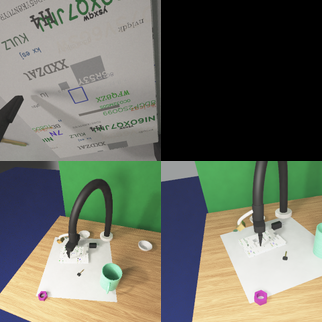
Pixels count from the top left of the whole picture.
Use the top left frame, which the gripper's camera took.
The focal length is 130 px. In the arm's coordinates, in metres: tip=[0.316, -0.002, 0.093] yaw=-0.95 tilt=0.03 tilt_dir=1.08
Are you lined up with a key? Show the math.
Key: at (13, 142)
Spot straight below the gripper: (94, 91)
Offset right in the picture ≈ -0.097 m
Offset up in the picture ≈ -0.095 m
Picture right, in the arm's axes = (cos(yaw), sin(yaw)) = (cos(-0.95), sin(-0.95)) = (0.582, -0.813)
Picture up, in the arm's axes = (-sin(yaw), cos(yaw)) = (0.813, 0.582)
Move = offset right × picture right + offset up × picture up = -0.097 × (0.582, -0.813) + (-0.095) × (0.813, 0.582) = (-0.134, 0.024) m
Target = tip + move = (0.316, -0.002) + (-0.134, 0.024) = (0.182, 0.022) m
Distance to move = √((-0.134)² + 0.024²) = 0.136 m
Lined up (within 0.02 m)? 0.136 ≥ 0.02, so no
